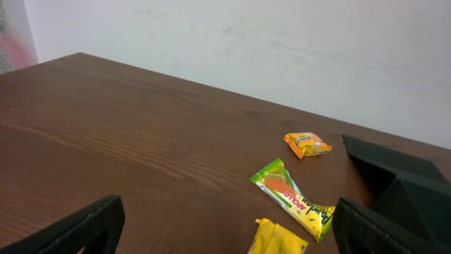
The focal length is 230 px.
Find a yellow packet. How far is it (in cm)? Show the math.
Location: (307, 145)
Edge pixels: (289, 146), (326, 144)
Apparent size = sqrt((326 - 289)^2 + (146 - 144)^2) = 37 px
Actual size ≈ 7.2 cm
Depth = focal length * actual size / apparent size = 230 * 7.2 / 37 = 44.8 cm
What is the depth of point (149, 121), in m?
0.433
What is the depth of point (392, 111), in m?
0.592
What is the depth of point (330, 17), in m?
0.527
